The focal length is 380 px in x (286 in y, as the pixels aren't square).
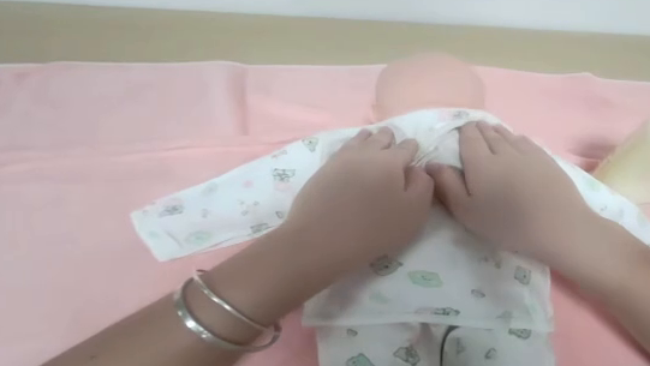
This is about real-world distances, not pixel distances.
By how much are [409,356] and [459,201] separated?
0.445 ft

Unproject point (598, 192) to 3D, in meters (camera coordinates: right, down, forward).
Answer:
(0.231, 0.009, 0.279)

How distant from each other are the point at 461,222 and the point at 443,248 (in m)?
0.026

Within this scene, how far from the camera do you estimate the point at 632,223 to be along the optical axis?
274 mm

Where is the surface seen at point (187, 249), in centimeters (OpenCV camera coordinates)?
(-10.5, 7.3, 35.5)

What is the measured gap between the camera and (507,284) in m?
0.233

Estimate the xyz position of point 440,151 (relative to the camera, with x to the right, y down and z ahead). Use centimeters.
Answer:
(8.5, -3.2, 27.3)

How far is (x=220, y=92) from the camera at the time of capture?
487 millimetres

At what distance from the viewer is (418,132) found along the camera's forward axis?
0.978 ft

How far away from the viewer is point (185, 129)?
0.456 meters

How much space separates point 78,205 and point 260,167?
0.173 meters

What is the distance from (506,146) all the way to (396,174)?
0.332ft

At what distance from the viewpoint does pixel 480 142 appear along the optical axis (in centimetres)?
26.8

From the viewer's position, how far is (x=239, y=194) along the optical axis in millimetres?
346

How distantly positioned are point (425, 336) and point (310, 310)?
0.082m

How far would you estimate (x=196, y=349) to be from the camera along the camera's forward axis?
0.702 feet

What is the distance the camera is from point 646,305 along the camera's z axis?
182 mm
